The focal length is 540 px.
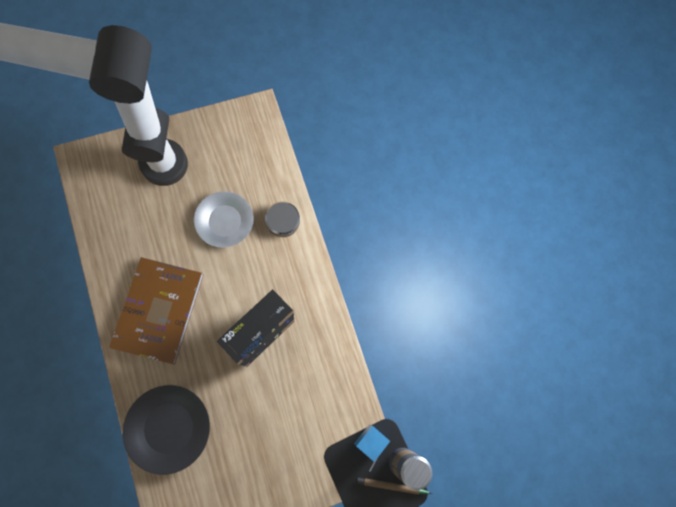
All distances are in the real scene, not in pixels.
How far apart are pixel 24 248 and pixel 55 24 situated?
38.04 inches

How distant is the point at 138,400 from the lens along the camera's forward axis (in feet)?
3.965

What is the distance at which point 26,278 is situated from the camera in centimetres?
200.0

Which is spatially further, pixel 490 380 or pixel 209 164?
pixel 490 380

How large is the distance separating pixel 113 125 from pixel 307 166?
2.598 ft

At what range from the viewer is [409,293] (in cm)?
208.5

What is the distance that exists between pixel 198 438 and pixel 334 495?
0.331m

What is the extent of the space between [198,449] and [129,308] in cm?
35.6

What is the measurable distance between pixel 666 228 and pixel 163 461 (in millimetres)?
2096

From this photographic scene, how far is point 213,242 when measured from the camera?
4.302 ft

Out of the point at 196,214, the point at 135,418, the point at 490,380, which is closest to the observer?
the point at 135,418

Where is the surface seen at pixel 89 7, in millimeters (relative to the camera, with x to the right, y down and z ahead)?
(-1048, -1041, 2281)

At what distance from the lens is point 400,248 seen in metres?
2.125

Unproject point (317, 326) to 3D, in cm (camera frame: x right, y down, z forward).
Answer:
(-5.0, 17.6, 129.8)

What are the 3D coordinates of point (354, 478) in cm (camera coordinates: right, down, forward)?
(3.1, 42.3, 101.5)

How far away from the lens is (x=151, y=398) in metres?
1.219

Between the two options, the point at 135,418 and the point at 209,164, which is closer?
the point at 135,418

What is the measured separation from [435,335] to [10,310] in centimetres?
157.1

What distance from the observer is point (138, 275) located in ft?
4.182

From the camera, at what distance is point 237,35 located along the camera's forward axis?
7.536ft

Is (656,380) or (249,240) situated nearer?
(249,240)

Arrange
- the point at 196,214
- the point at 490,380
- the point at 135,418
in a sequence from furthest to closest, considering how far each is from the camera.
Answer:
the point at 490,380 → the point at 196,214 → the point at 135,418

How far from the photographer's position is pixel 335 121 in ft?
7.331
